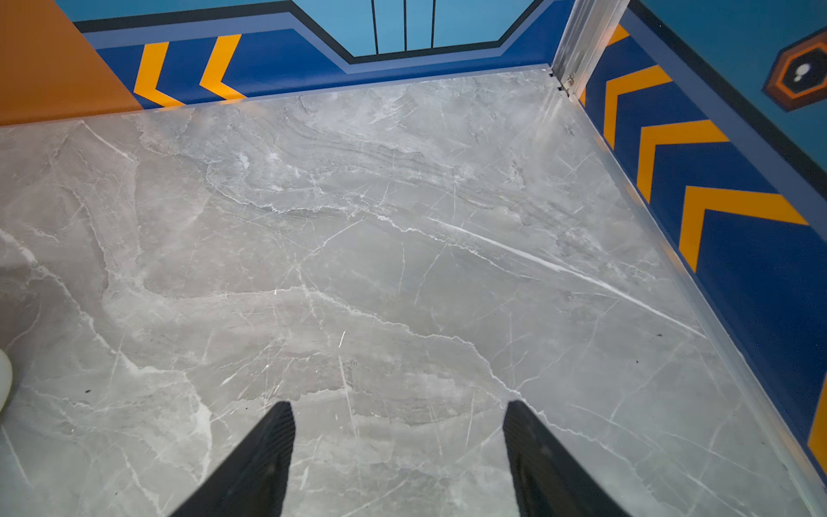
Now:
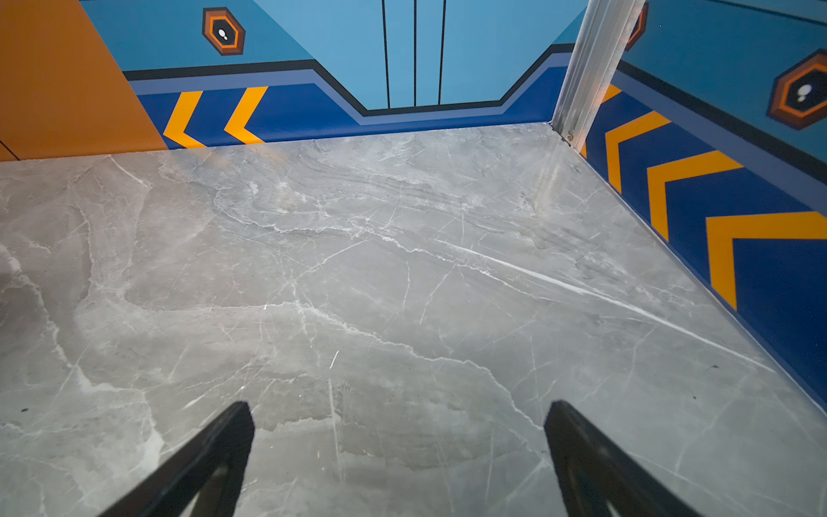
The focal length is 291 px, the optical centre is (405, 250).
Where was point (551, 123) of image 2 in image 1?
[552, 65]
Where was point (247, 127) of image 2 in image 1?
[224, 80]
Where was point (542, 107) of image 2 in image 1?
[544, 46]
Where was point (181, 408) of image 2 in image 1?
[219, 385]
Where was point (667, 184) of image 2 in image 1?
[657, 147]
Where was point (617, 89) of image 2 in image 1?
[624, 32]
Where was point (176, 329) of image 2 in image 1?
[199, 316]
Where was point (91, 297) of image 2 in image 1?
[113, 287]
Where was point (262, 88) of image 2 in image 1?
[236, 36]
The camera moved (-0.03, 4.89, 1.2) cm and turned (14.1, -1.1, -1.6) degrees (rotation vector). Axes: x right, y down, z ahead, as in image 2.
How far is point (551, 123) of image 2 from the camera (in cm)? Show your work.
Same point in image 1: (552, 65)
Lens distortion: small, but non-square pixels can throw off triangulation
Estimated depth ≈ 45.1 cm
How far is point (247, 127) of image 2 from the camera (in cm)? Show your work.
Same point in image 1: (224, 80)
Lens distortion: small, but non-square pixels can throw off triangulation
Estimated depth ≈ 41.2 cm
